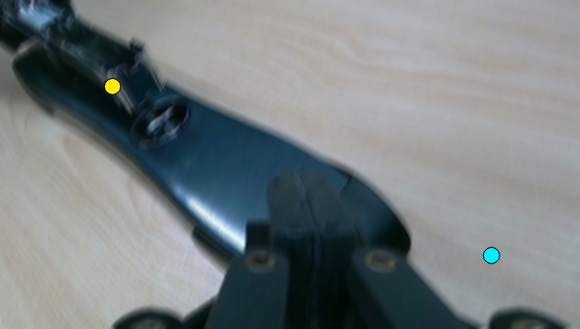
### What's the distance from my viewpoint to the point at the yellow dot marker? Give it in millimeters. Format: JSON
{"answer_mm": 138}

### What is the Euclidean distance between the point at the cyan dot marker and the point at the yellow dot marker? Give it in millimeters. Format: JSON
{"answer_mm": 144}

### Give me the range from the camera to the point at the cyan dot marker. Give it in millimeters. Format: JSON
{"answer_mm": 114}

